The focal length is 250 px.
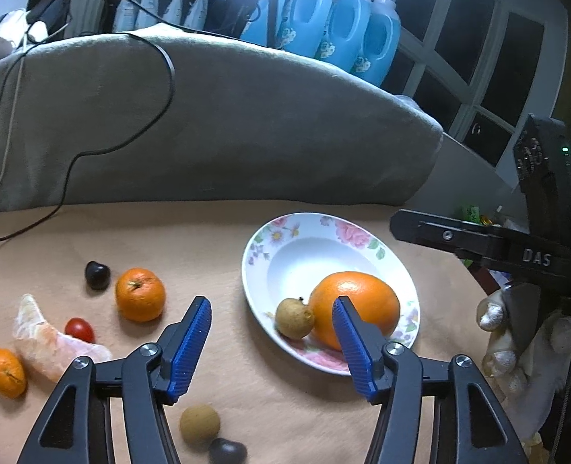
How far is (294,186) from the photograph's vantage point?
0.33 metres

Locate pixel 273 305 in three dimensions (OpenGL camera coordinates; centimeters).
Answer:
(-0.9, -6.0, -19.6)

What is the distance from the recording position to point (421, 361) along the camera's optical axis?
0.07 meters

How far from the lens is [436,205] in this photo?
527 mm

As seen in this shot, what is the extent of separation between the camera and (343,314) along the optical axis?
10.2 centimetres

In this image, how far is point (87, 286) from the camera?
158 mm

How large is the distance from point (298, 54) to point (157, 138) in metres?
0.38

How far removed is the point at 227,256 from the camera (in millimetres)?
241

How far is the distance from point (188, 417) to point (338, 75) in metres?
0.34

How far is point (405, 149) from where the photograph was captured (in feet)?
1.14

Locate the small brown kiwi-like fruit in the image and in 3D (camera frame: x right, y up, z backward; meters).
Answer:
(294, 318), at (0.006, -0.058, -0.161)

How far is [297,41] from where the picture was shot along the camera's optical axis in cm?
40.2

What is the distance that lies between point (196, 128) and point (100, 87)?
113 mm

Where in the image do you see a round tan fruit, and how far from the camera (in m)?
[199,422], 0.107 m

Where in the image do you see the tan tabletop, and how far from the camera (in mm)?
(205,243), 241 mm

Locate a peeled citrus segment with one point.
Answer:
[50, 342]

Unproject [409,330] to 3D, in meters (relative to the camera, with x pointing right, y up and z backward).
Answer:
(0.115, -0.090, -0.194)

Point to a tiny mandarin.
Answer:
(6,372)

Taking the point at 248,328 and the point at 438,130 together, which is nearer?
the point at 248,328

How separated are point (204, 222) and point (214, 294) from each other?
0.306ft

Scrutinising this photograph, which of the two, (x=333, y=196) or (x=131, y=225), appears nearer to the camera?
(x=131, y=225)

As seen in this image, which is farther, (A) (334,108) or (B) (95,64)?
(A) (334,108)

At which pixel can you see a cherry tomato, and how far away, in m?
[79,330], 0.117 m
